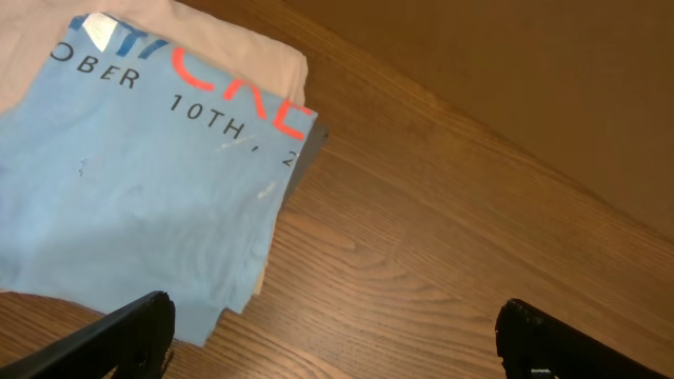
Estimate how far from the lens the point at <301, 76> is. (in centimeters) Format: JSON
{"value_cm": 36.1}
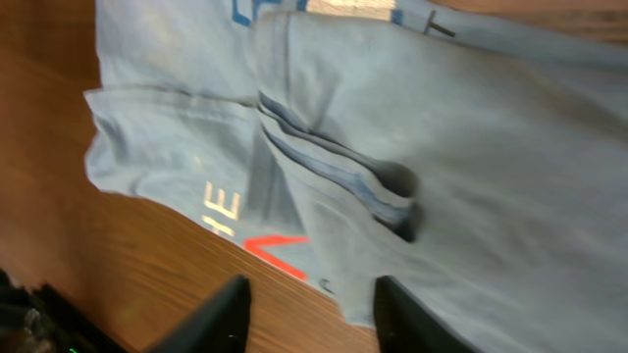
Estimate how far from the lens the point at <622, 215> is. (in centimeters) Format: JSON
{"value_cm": 13.6}
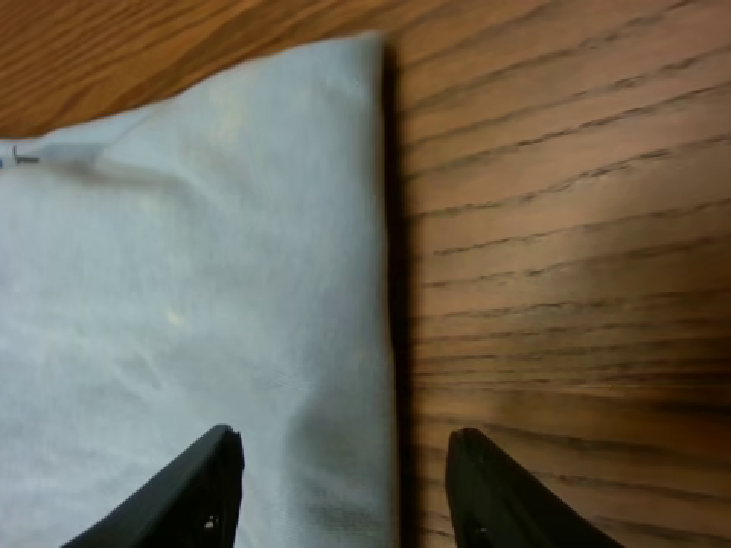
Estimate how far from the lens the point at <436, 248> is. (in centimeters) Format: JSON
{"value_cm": 13.2}
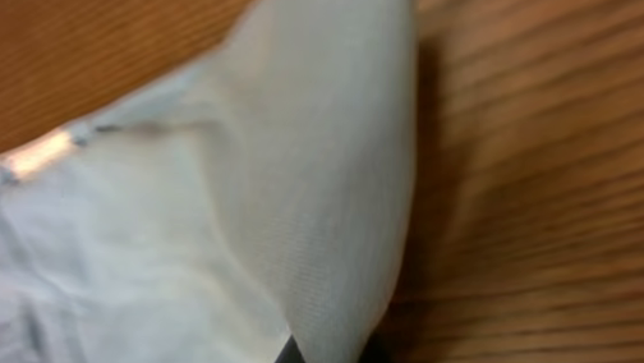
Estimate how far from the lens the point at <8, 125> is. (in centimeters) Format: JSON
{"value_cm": 23.3}
